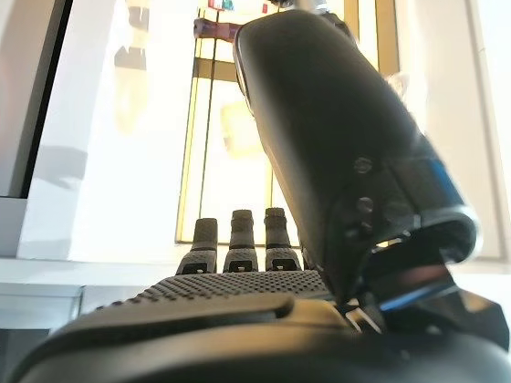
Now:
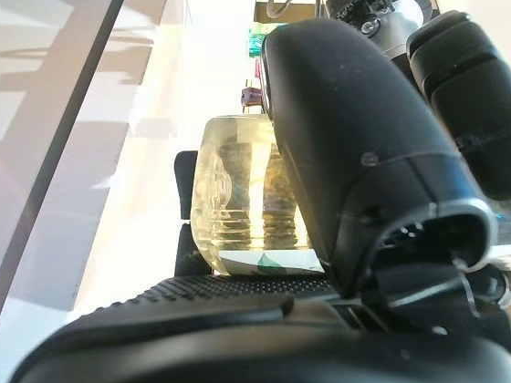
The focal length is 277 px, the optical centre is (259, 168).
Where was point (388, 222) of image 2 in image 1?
on the gripper
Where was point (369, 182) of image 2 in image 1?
on the gripper
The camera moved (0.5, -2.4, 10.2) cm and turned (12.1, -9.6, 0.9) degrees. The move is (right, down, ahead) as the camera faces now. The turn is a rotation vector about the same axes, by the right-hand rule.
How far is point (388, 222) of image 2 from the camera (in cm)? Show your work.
In image 1: it moves with the camera, so can't triangulate
Depth by eye ≈ 4.5 cm
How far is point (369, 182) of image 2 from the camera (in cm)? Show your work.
In image 1: it moves with the camera, so can't triangulate
Depth by eye ≈ 4.8 cm
